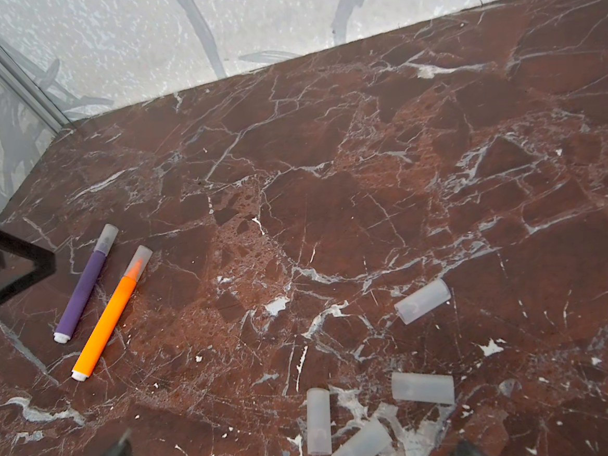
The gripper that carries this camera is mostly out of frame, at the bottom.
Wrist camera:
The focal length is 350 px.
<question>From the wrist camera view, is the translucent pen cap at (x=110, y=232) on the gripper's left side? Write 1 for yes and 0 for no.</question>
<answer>1</answer>
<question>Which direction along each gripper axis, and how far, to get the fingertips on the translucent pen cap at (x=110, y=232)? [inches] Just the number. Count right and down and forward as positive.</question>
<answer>[-9, 3, 13]</answer>
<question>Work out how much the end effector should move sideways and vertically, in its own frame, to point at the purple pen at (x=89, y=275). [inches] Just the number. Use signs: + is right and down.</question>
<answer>[-9, 4]</answer>
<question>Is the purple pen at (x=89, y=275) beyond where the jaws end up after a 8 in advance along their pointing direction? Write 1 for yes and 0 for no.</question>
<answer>1</answer>
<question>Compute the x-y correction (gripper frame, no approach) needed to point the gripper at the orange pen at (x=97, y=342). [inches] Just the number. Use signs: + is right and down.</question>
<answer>[-7, 5]</answer>
